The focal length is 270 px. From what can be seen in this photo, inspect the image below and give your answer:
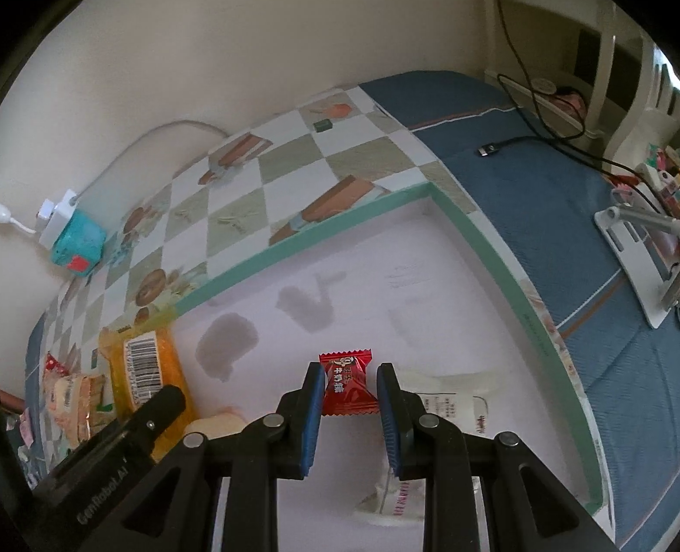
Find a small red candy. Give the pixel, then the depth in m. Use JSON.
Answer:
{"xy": [349, 382], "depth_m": 0.123}

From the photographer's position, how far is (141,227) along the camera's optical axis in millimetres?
293

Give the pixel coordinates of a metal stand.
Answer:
[642, 254]

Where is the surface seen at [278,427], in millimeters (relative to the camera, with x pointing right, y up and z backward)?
(-19, -45, -69)

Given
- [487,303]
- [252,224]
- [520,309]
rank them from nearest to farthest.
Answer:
1. [520,309]
2. [487,303]
3. [252,224]

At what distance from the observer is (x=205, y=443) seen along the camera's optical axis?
60mm

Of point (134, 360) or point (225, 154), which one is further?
point (225, 154)

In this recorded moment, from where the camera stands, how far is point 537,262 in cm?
14.8

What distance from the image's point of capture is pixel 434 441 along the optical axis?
2.44 inches

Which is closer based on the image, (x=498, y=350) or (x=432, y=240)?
(x=498, y=350)

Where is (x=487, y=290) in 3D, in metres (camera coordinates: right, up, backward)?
(0.089, -0.008, -0.144)

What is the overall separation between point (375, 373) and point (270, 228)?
0.142 meters

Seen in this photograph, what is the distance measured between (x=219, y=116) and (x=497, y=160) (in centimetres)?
35.2

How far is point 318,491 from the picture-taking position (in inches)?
4.51

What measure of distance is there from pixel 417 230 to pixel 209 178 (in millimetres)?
258

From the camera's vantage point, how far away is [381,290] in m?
0.164

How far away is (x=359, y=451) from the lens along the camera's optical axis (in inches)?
4.79

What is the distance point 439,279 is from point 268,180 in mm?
189

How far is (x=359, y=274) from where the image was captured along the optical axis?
0.173 metres
